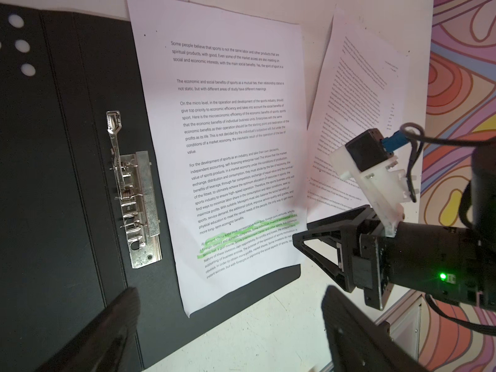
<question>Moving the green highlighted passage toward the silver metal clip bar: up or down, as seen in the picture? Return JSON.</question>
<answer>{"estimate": "up"}</answer>
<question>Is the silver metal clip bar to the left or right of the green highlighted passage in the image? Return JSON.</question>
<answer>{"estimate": "left"}</answer>
